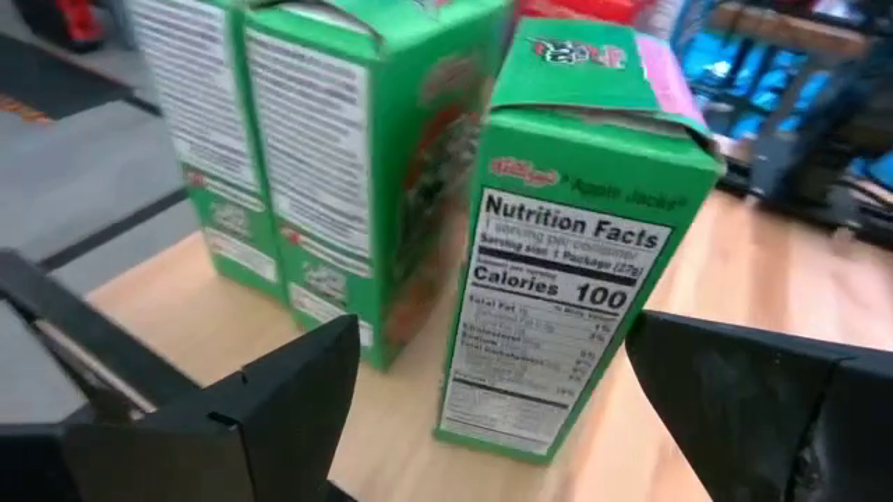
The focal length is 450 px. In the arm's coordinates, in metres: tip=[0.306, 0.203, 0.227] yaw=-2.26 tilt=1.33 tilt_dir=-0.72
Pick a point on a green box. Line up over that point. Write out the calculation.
Green box: at (370, 70)
Going straight down, the gripper lands at: (492, 333)
Error right in the picture ~ -0.033 m
Error up in the picture ~ 0.022 m
Picture right, in the arm's axes = (cos(yaw), sin(yaw)) = (cos(-2.26), sin(-2.26)) = (-0.636, -0.772)
Picture up, in the arm's axes = (-sin(yaw), cos(yaw)) = (0.772, -0.636)
Move = error right * picture right + error up * picture up = -0.033 * (-0.636, -0.772) + 0.022 * (0.772, -0.636) = (0.038, 0.011) m
Goal = tip + move = (0.306, 0.203) + (0.038, 0.011) = (0.344, 0.214) m
Length of the move = sqrt(0.038**2 + 0.011**2) = 0.040 m
Lined up already (within 0.02 m)? 0.040 >= 0.02, so no
